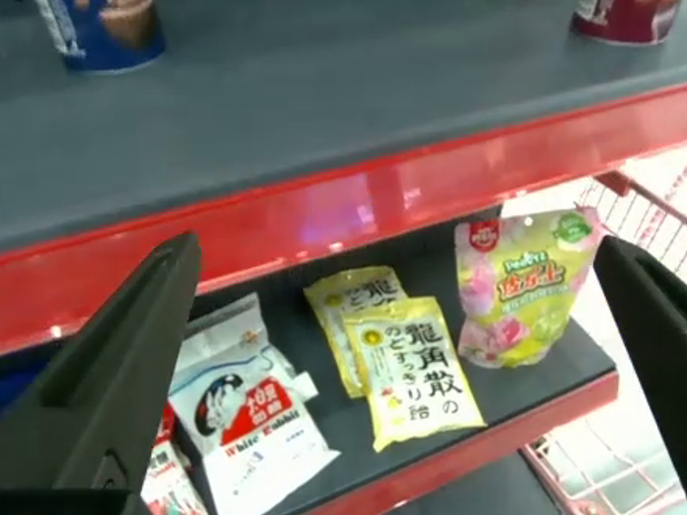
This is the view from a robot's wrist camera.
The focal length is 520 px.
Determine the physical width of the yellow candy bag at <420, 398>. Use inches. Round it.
~5 inches

